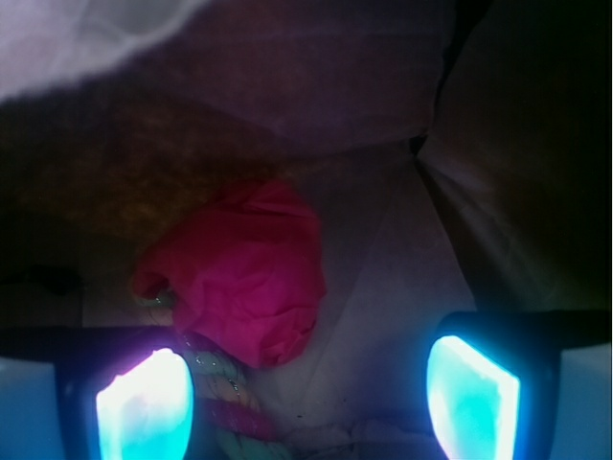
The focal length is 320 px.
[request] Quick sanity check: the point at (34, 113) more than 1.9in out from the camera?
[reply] Yes
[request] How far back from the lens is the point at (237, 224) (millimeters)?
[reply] ~89mm
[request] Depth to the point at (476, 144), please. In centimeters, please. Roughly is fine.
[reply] ~9cm
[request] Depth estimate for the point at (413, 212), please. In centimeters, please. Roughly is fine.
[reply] ~12cm
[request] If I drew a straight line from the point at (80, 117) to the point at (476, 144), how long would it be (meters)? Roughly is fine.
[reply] ~0.11m
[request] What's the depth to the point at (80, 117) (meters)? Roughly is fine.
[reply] ~0.08m
